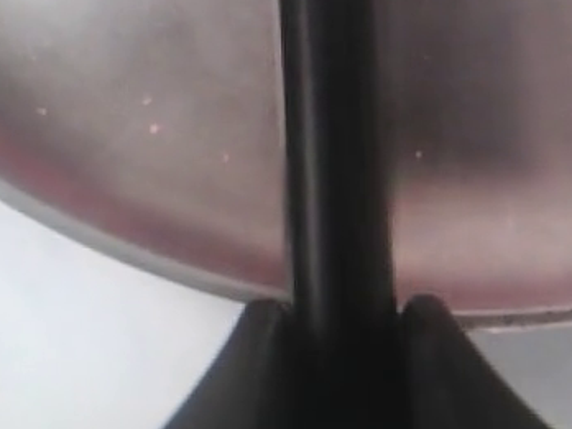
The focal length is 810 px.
The distance from the camera to the steel plate seen at (51,78) is 136 millimetres.
Of point (178,347) and the black knife seen at (326,127), the camera is farther from point (178,347).
Judging by eye, point (558,176) is 127 millimetres from the camera.
The depth at point (447,288) is 132 millimetres.
The z-distance from the camera to point (441,239) is 132 millimetres.
From where the picture was taken, point (370,247) is about 112 millimetres away.
The camera is separated from point (173,33) by 133 millimetres.
